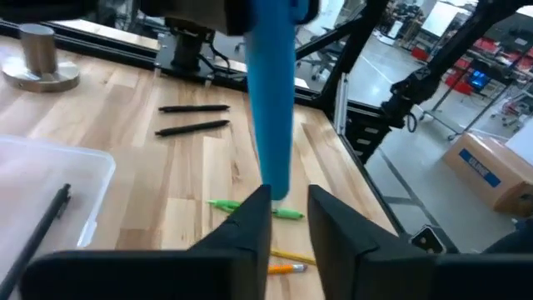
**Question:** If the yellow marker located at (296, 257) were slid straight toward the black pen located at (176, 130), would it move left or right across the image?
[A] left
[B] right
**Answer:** A

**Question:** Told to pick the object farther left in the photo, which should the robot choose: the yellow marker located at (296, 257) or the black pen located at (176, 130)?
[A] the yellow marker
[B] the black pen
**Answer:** B

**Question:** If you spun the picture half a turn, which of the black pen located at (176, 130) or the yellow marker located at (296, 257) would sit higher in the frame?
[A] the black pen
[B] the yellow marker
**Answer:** B

